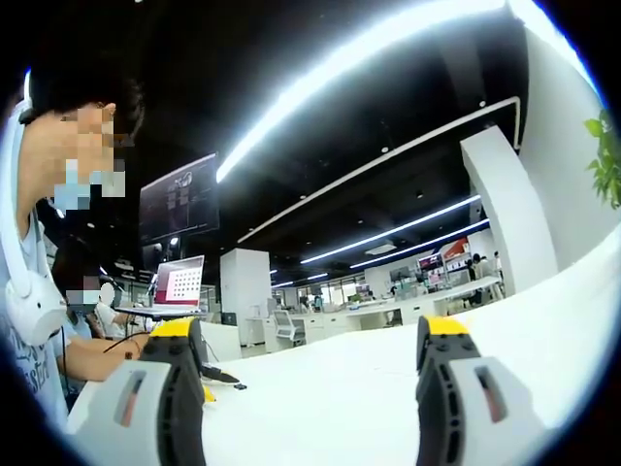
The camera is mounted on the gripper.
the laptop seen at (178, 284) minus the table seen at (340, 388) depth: 46 cm
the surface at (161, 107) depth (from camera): 150 cm
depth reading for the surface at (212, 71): 134 cm
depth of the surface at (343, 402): 25 cm
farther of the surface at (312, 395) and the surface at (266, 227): the surface at (266, 227)
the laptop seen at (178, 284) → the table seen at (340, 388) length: 81 cm
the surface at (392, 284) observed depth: 480 cm
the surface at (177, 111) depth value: 162 cm
